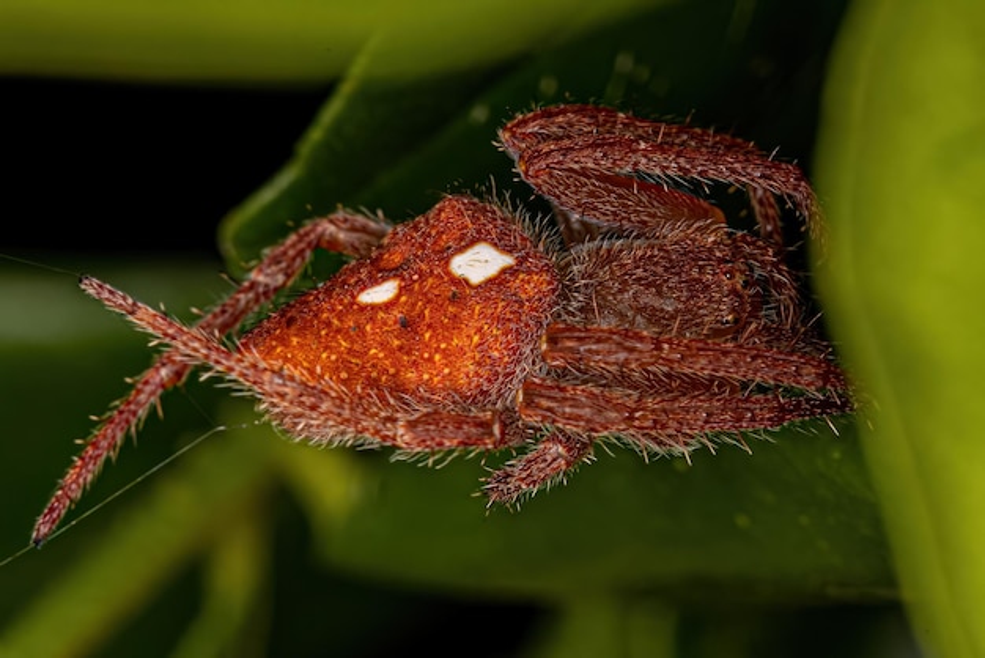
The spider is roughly 0.8 cm across.
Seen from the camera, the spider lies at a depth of 3.8 cm.
